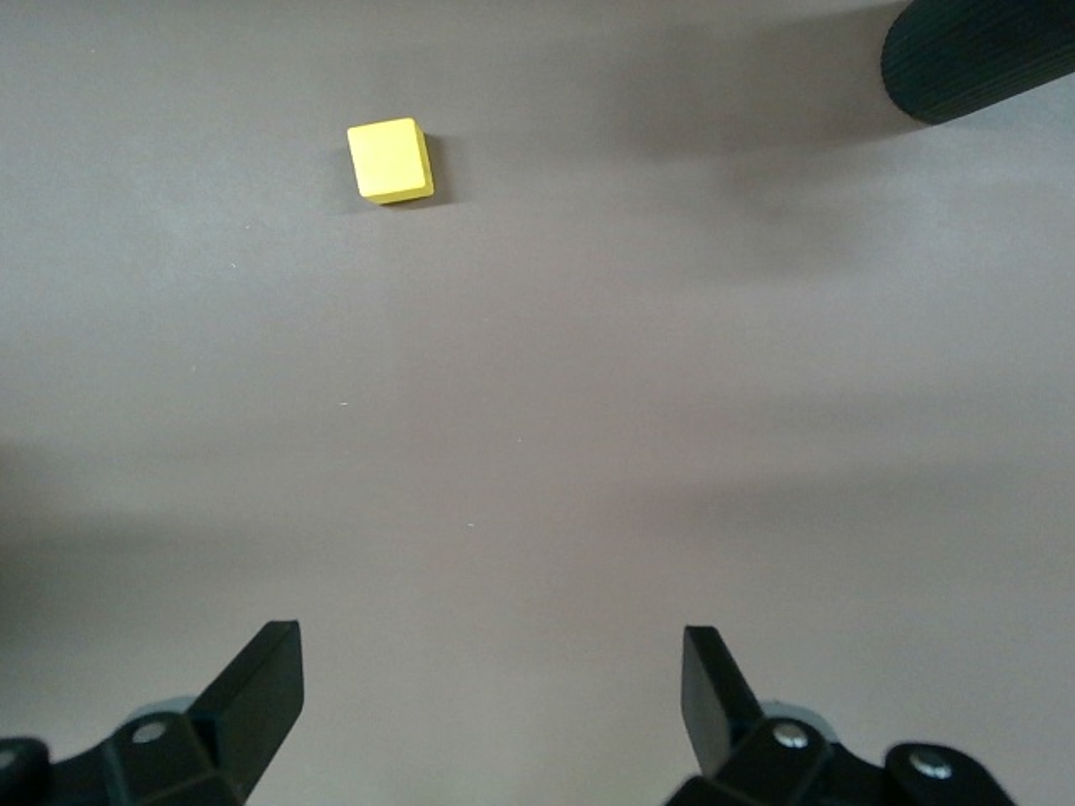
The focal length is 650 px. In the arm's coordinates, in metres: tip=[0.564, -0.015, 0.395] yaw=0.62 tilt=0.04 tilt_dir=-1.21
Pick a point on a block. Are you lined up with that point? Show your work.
Block: pixel (388, 163)
Going straight down, the gripper lands at: (529, 401)
Gap right in the image ≈ -0.099 m
Gap up in the image ≈ 0.185 m
Image right, in the arm's axes = (cos(yaw), sin(yaw)) = (cos(0.62), sin(0.62)) = (0.814, 0.581)
Image up, in the arm's axes = (-sin(yaw), cos(yaw)) = (-0.581, 0.814)
Move = gap right × image right + gap up × image up = -0.099 × (0.814, 0.581) + 0.185 × (-0.581, 0.814) = (-0.188, 0.093) m
New position = tip + move = (0.564, -0.015) + (-0.188, 0.093) = (0.376, 0.078) m
Length of the move = √((-0.188)² + 0.093²) = 0.210 m
Lined up (within 0.02 m)? 0.210 ≥ 0.02, so no
